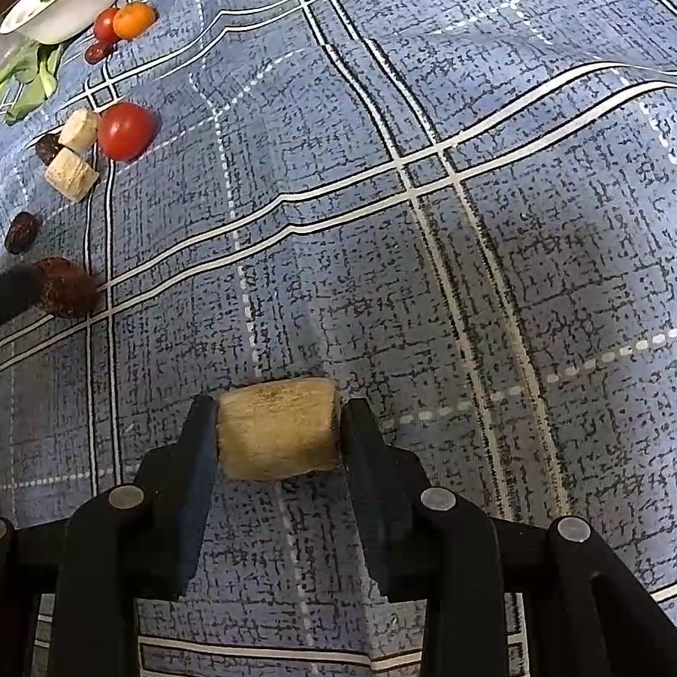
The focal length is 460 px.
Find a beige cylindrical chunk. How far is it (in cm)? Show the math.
Location: (279, 430)
Opposite edges: (276, 380), (281, 480)
Apparent size = sqrt((281 - 276)**2 + (480 - 380)**2) = 100 px
Physical size ~ 2.7 cm
Depth = focal length * physical size / apparent size = 460 * 2.7 / 100 = 12.4 cm
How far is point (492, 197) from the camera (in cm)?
13.5
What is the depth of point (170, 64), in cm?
25.7
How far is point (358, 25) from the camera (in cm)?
19.4
